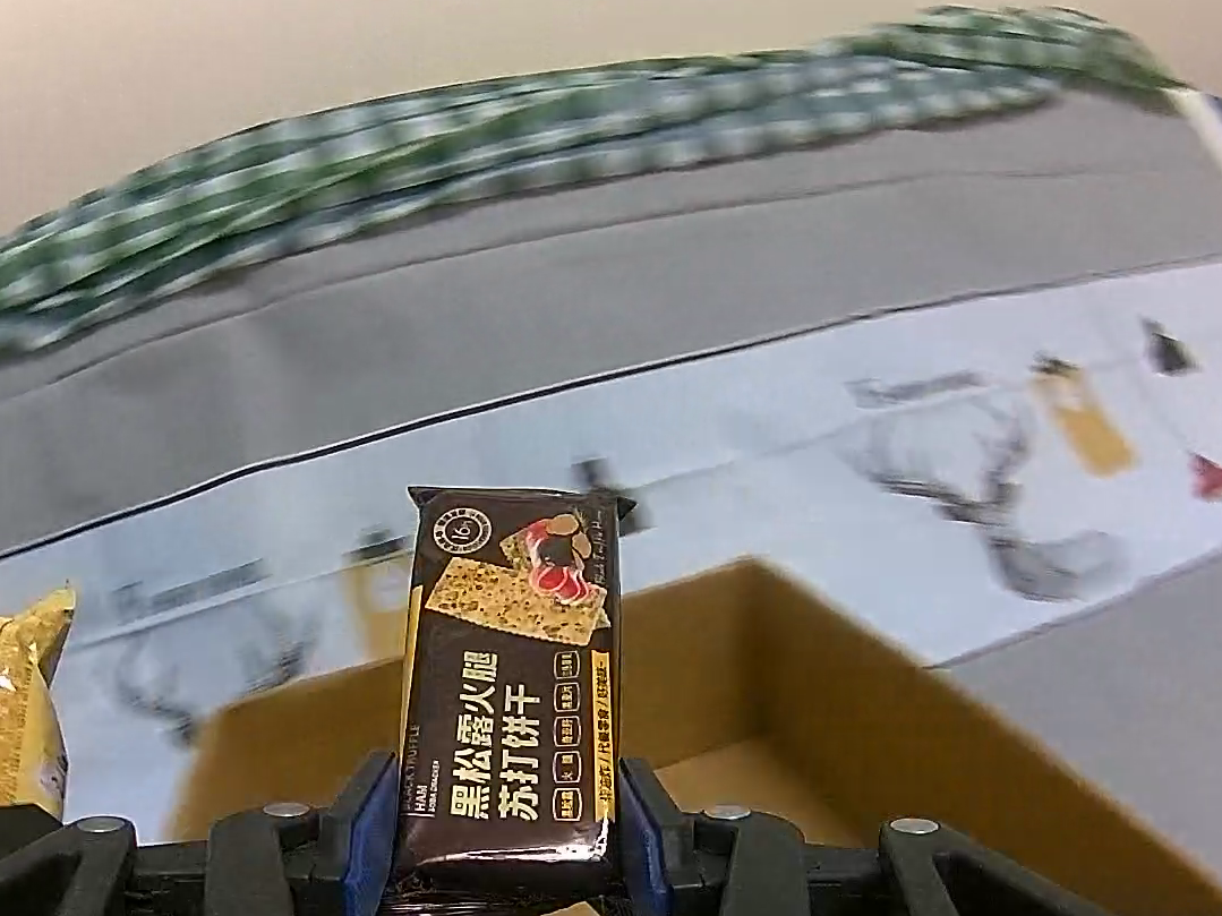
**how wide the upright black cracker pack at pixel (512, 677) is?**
3.6 centimetres.

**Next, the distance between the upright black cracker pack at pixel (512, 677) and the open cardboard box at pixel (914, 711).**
20.5 centimetres.

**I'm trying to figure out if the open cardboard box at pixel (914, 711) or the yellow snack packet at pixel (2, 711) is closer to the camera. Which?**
The yellow snack packet.

